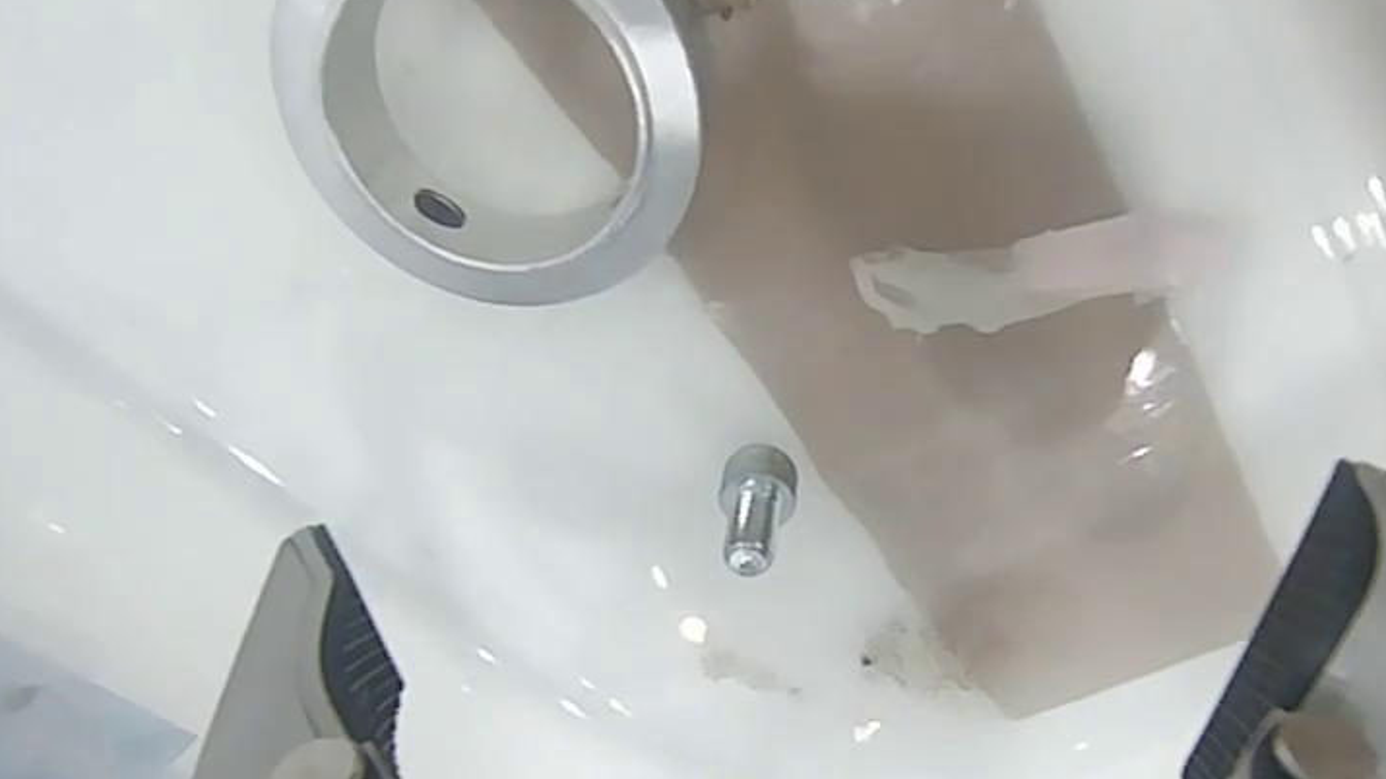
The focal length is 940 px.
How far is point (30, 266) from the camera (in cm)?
13.3
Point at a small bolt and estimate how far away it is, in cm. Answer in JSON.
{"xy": [747, 514], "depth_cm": 15.3}
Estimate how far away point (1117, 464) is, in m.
0.158
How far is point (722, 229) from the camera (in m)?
0.133
